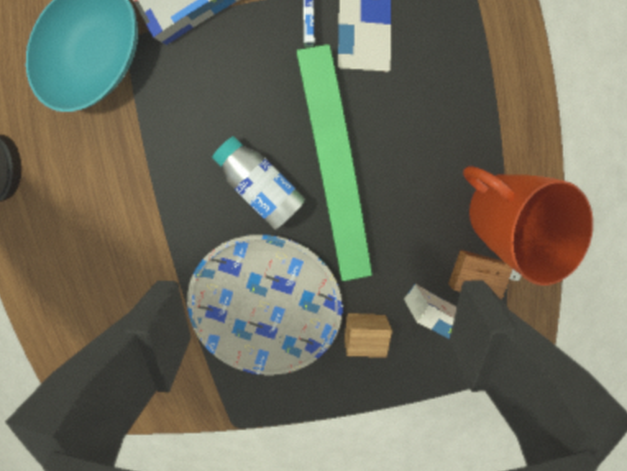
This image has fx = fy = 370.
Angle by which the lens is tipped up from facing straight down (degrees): 15°
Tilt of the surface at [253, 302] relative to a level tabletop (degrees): 0°
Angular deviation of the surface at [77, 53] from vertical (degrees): 88°
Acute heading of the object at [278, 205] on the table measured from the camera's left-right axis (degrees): 46°
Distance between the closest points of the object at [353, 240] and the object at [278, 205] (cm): 2.1 cm
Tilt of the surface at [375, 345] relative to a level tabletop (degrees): 0°
